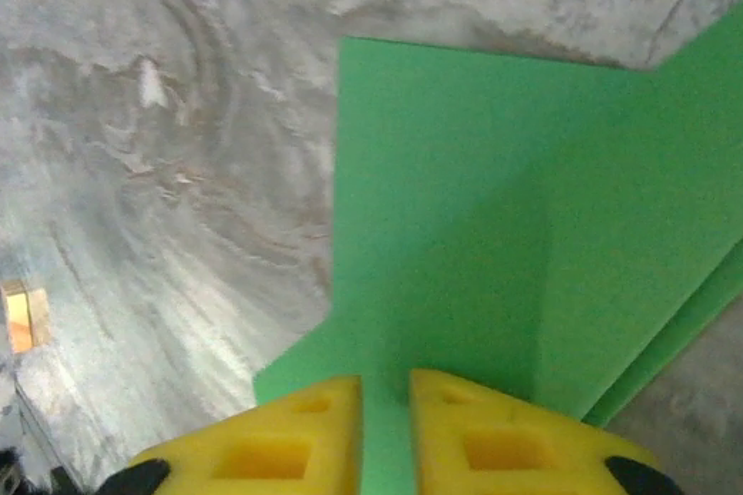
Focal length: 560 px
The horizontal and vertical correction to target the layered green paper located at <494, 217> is 0.7 inches right and 1.1 inches up.
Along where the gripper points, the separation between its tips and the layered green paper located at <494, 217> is 0.5 inches.
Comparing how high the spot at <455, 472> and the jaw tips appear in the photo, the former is lower.
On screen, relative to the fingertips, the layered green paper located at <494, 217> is higher.
